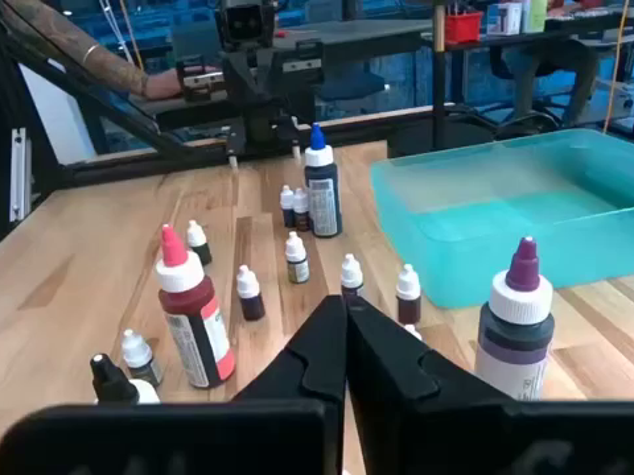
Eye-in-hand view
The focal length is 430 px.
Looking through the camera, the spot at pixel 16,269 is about 48.3cm away.
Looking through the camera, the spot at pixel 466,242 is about 30.4cm away.
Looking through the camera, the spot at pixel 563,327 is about 31.6cm away.
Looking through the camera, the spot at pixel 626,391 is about 26.4cm away.
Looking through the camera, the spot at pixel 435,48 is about 58.2cm away.
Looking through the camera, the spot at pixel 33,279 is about 46.1cm away.
